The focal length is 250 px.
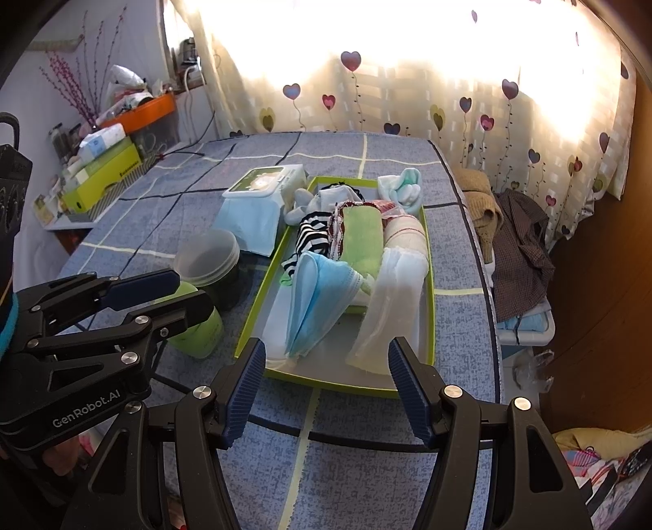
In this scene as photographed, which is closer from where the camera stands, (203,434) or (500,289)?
(203,434)

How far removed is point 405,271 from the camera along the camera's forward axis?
0.623 feet

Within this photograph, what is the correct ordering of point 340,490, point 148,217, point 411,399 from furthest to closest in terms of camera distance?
point 148,217 → point 340,490 → point 411,399

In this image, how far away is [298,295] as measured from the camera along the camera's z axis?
19.7cm

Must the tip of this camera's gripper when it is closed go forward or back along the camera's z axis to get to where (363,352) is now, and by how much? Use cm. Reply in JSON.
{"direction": "forward", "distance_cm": 5.2}

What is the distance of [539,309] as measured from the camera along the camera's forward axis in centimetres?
52.8

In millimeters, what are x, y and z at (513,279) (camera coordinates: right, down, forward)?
(508, 6, 538)

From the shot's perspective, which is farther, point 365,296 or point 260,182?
point 260,182

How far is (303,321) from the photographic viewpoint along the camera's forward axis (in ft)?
0.624

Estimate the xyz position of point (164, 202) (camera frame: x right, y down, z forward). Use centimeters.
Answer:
(-32.2, -15.1, 41.3)

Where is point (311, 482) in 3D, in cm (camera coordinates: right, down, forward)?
(-1.1, 15.5, 14.2)

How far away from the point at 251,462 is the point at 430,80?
802 millimetres

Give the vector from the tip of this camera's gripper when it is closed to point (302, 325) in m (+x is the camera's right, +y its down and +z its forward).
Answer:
(-0.018, 0.001, 0.061)

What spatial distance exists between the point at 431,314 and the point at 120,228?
21.98 inches

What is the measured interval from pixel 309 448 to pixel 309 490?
3.6 centimetres

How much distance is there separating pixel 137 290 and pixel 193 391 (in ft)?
0.333

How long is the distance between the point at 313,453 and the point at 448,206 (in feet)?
1.150

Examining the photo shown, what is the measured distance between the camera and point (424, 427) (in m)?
0.067

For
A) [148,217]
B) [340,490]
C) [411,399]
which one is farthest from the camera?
[148,217]

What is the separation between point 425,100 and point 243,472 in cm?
80.4

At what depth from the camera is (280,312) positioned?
236 millimetres

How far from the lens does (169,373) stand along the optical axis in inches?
7.95

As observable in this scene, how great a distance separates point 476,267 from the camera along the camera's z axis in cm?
25.2

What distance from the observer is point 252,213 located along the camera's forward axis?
0.841ft

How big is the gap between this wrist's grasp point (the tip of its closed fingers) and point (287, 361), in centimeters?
9.1

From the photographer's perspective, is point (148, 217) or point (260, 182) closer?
point (260, 182)

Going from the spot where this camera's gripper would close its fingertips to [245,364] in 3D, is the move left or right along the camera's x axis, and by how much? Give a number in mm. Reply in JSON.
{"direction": "left", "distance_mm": 33}
